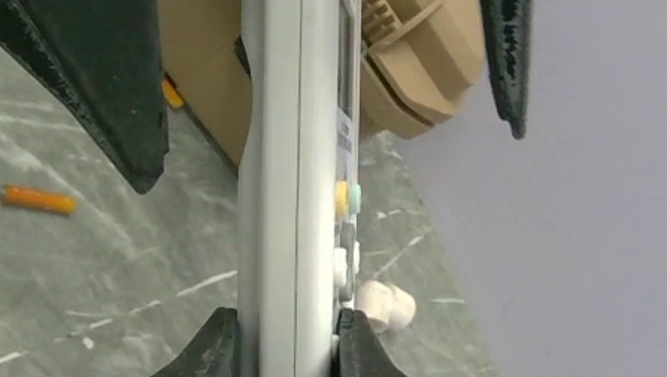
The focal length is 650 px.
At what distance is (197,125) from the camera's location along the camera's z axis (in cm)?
52.7

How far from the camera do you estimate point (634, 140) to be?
2.022ft

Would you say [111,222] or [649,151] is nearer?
[111,222]

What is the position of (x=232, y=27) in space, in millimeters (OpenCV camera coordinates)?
(-71, -111, 457)

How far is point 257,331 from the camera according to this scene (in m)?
0.123

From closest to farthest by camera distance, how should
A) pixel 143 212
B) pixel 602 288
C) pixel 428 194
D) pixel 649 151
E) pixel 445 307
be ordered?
pixel 143 212 < pixel 649 151 < pixel 602 288 < pixel 445 307 < pixel 428 194

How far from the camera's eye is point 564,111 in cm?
64.7

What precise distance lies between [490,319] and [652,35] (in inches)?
13.05

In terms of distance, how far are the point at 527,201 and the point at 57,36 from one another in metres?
0.601

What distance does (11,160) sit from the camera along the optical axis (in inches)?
15.51

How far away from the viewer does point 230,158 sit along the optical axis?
52.6 centimetres

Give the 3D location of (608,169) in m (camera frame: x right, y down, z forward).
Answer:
(0.264, -0.018, 0.632)

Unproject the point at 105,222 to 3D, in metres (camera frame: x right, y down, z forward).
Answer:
(-0.152, 0.023, 0.426)

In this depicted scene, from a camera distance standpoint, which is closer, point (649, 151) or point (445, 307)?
point (649, 151)

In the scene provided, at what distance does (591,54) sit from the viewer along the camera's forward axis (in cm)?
62.6

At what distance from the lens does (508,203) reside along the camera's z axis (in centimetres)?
69.4

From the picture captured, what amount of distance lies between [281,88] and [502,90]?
42mm

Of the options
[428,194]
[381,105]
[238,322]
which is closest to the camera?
[238,322]

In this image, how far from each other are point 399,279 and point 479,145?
17.1cm

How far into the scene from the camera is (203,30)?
46.8 centimetres

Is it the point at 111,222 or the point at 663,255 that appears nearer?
the point at 111,222

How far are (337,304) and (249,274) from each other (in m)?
0.019

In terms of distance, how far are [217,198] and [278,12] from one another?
15.70 inches
